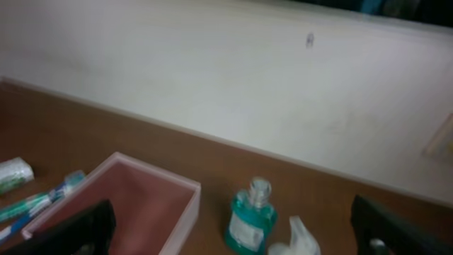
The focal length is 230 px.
Q1. how far forward must the claw go to be level with the teal mouthwash bottle located at <253, 217>
No need to be exact. Tell me briefly.
A1. About 19 centimetres, forward only.

Q2. What lateral offset separates the box located at <153, 195> from the gripper's fingertips? No need to be exact. Answer in a sentence.
A2. That's 16 centimetres left.

Q3. pointing at the teal mouthwash bottle located at <253, 217>: required horizontal and vertical move
No need to be exact. Tell me briefly.
A3. 4 centimetres right and 20 centimetres down.

